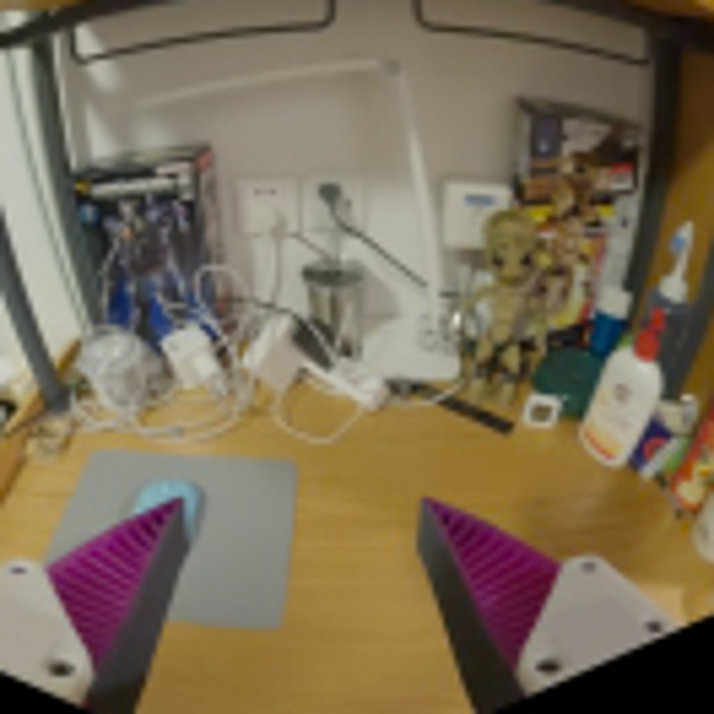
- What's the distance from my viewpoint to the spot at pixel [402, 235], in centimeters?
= 67.1
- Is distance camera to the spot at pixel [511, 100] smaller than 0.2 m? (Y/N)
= N.
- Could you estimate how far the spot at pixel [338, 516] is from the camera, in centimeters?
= 48.4
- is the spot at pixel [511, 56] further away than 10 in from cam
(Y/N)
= Y.
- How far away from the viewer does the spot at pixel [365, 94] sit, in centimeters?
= 55.1
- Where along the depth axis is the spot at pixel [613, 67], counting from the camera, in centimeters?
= 51.1
